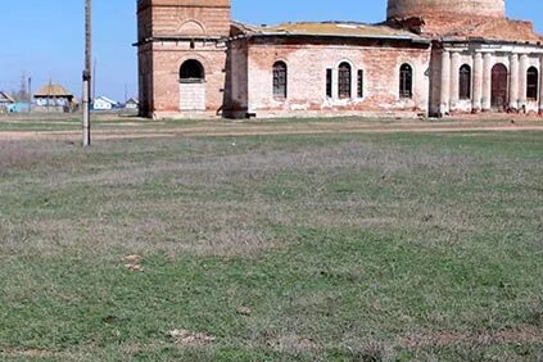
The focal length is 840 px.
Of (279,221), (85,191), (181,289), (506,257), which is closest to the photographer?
(181,289)

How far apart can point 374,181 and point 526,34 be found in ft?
142

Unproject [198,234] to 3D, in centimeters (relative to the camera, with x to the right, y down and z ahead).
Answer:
(-90, 66, 1032)

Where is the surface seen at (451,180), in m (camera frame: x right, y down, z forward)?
(3.49, -0.01, 16.78)

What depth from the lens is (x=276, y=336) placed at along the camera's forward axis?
6003mm

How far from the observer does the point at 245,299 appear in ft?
23.3

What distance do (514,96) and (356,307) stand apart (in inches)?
1991

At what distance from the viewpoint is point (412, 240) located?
9.97m

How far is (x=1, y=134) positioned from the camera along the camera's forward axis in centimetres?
3512

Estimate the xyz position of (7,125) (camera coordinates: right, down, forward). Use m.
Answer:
(-14.24, -3.01, 44.67)

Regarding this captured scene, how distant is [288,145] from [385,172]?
966 cm

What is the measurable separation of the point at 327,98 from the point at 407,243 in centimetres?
4033

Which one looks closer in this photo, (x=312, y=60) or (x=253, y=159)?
(x=253, y=159)

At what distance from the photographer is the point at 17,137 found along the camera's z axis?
31.7m

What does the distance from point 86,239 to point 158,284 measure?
255cm

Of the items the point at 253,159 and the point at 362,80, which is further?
the point at 362,80

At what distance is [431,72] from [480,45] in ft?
11.0

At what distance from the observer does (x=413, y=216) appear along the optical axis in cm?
1201

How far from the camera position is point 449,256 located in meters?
9.06

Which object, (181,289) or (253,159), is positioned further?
(253,159)

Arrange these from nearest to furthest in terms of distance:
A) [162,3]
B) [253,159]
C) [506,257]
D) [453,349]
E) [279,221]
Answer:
[453,349], [506,257], [279,221], [253,159], [162,3]

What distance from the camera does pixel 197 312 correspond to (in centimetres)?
666

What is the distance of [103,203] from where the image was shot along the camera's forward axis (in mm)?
13237
